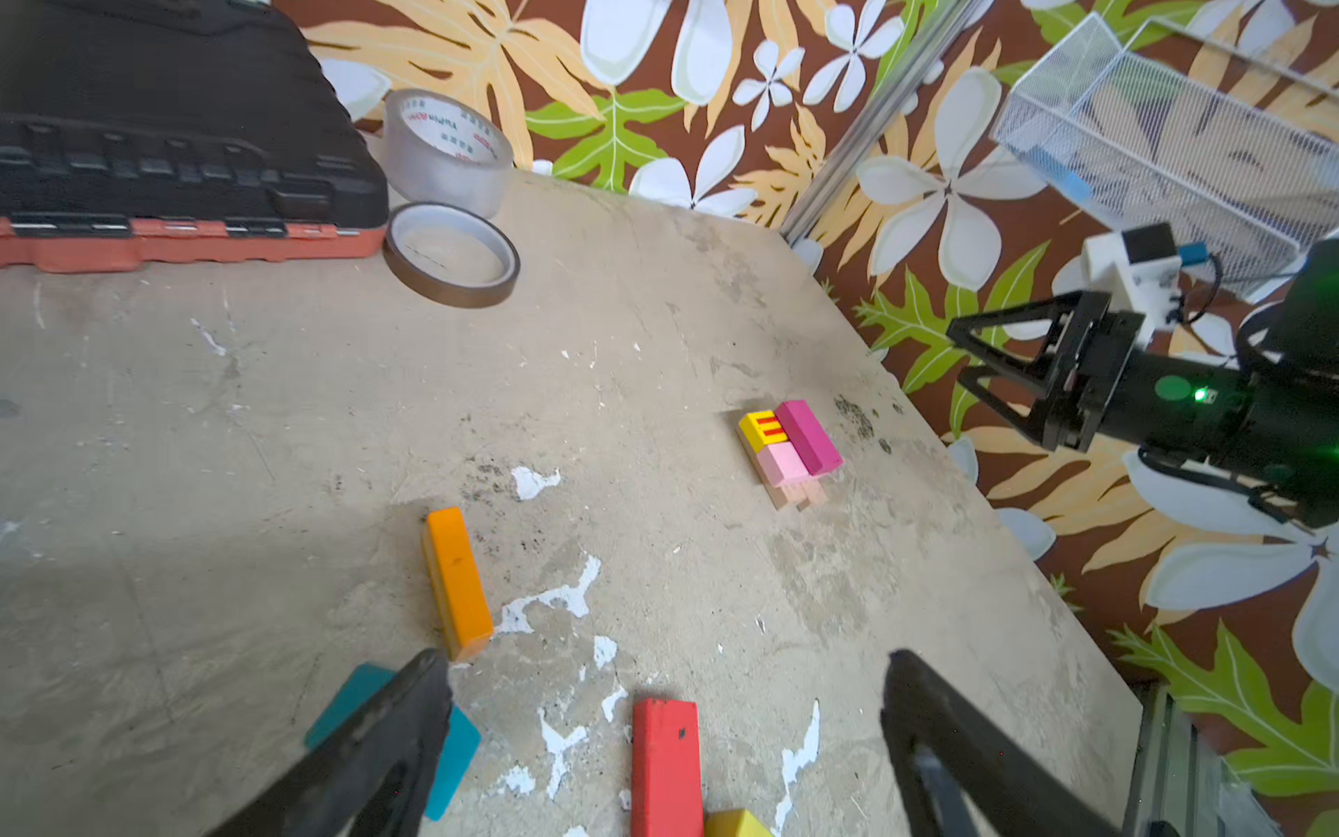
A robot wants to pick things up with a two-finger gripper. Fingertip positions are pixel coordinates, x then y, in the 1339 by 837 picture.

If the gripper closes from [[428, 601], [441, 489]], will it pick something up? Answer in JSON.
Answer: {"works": false, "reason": "finger_hits_object"}

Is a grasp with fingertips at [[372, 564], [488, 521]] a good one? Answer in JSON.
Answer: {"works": true}

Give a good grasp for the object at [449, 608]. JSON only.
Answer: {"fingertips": [[407, 605], [489, 578]]}

